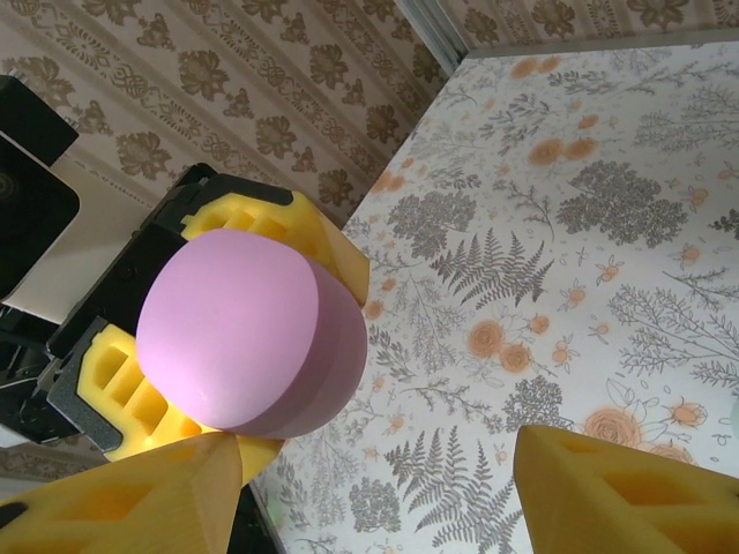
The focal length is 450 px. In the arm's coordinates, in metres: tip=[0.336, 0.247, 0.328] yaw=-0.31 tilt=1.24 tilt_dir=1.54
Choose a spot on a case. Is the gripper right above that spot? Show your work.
Case: at (248, 335)
Where the gripper would land: below the picture
Offset right in the picture ≈ -0.009 m
Offset up in the picture ≈ 0.016 m
Picture right, in the arm's axes = (cos(yaw), sin(yaw)) = (cos(-0.31), sin(-0.31)) = (0.952, -0.305)
Picture up, in the arm's axes = (-sin(yaw), cos(yaw)) = (0.305, 0.952)
Move = offset right × picture right + offset up × picture up = -0.009 × (0.952, -0.305) + 0.016 × (0.305, 0.952) = (-0.004, 0.018) m
Goal = tip + move = (0.336, 0.247) + (-0.004, 0.018) = (0.332, 0.265) m
Distance to move = √((-0.004)² + 0.018²) = 0.018 m
Lined up (within 0.02 m)? 0.018 < 0.02, so yes
